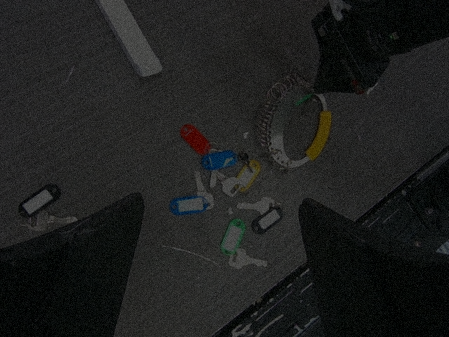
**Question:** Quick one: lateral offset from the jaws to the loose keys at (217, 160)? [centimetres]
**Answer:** 0.7cm to the left.

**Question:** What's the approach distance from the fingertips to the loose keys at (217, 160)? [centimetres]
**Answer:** 15.8cm from the fingertips.

